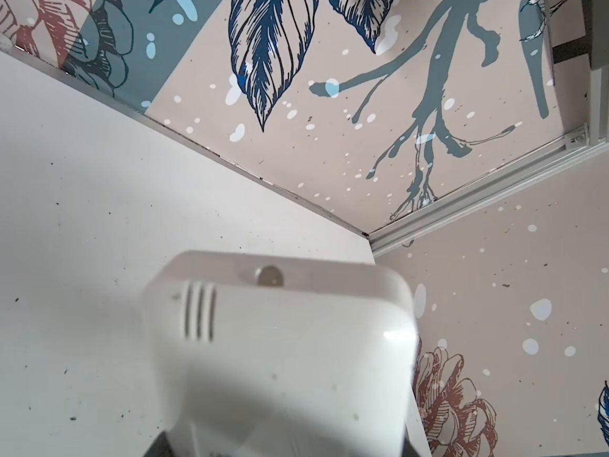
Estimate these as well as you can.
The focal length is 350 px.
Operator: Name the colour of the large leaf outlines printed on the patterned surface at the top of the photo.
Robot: dark blue
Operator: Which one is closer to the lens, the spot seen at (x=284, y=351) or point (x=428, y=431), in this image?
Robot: spot seen at (x=284, y=351)
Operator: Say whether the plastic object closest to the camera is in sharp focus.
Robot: no, it's blurry
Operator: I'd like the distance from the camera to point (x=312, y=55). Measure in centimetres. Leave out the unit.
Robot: 41.3
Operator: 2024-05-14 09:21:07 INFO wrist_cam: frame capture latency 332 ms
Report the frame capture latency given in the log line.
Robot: 332 ms
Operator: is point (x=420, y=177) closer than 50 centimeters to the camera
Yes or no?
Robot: no
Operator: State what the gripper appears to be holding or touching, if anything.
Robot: a white plastic object with rounded corners
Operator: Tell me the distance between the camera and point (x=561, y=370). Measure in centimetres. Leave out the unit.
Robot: 58.6
